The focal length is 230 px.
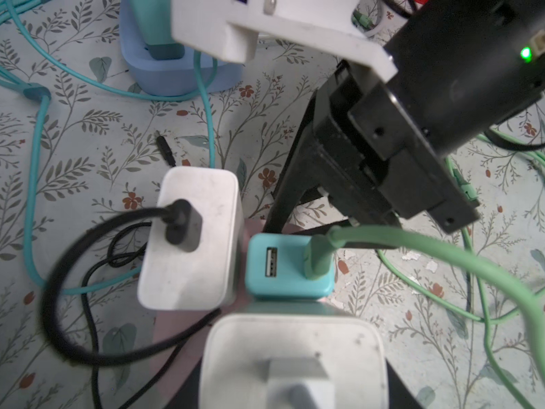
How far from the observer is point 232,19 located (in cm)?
8.7

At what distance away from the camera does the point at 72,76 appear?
222 millimetres

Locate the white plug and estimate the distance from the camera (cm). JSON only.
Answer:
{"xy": [292, 340], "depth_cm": 6.1}

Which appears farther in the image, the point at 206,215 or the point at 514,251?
the point at 514,251

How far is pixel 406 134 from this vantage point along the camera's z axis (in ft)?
0.22

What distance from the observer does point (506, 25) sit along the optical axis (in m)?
0.07

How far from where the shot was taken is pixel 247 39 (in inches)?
3.82

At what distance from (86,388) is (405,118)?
213mm

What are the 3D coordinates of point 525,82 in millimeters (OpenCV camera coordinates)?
(90, -40, 74)

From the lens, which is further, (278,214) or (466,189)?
(466,189)

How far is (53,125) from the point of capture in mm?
204

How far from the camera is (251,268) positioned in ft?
0.33

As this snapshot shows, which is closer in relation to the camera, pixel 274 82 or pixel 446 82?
pixel 446 82

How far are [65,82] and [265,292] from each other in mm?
256

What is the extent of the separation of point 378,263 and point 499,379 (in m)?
0.12

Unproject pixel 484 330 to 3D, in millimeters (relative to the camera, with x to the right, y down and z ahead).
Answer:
(168, 93, 168)

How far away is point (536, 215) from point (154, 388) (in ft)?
1.16

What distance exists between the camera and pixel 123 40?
20.0 centimetres
